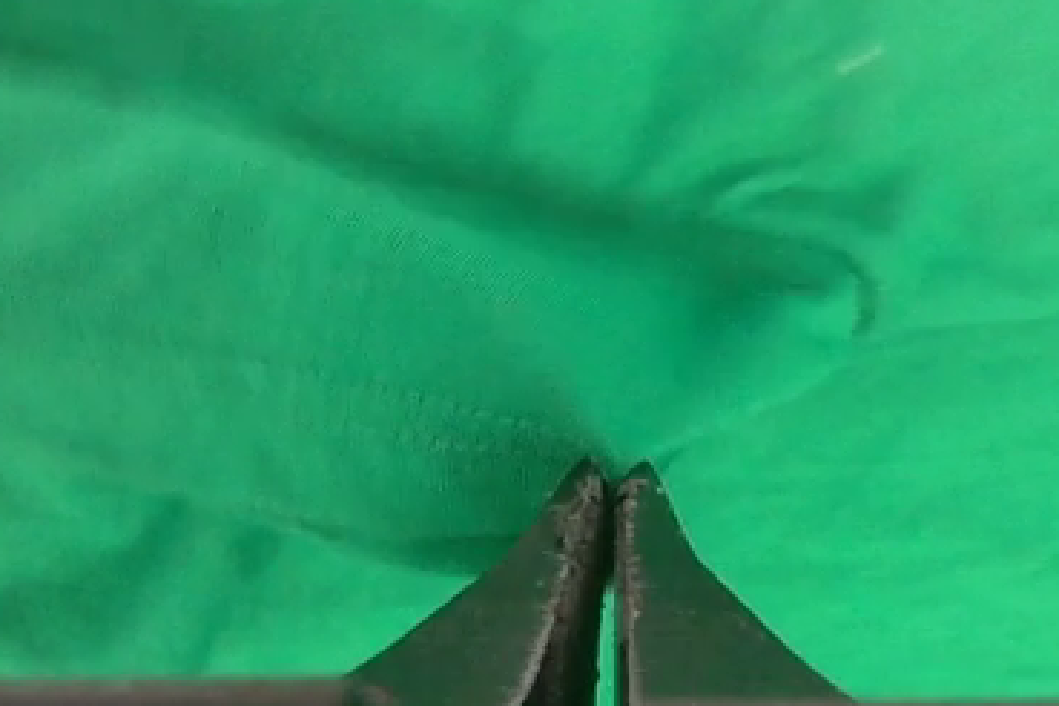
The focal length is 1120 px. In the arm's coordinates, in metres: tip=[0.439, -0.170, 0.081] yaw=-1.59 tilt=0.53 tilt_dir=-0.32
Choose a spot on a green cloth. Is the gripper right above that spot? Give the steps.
Green cloth: pixel (1043, 233)
Going straight down, the gripper lands at: (562, 387)
Gap right in the picture: about 0.093 m
Gap up in the picture: about 0.023 m
Picture right, in the arm's axes = (cos(yaw), sin(yaw)) = (cos(-1.59), sin(-1.59)) = (-0.019, -1.000)
Picture up, in the arm's axes = (-sin(yaw), cos(yaw)) = (1.000, -0.019)
Move = gap right * picture right + gap up * picture up = 0.093 * (-0.019, -1.000) + 0.023 * (1.000, -0.019) = (0.021, -0.093) m
Target = tip + move = (0.439, -0.170) + (0.021, -0.093) = (0.460, -0.263) m
Length of the move = sqrt(0.021^2 + (-0.093)^2) = 0.095 m
Lined up (within 0.02 m)? 0.095 >= 0.02, so no
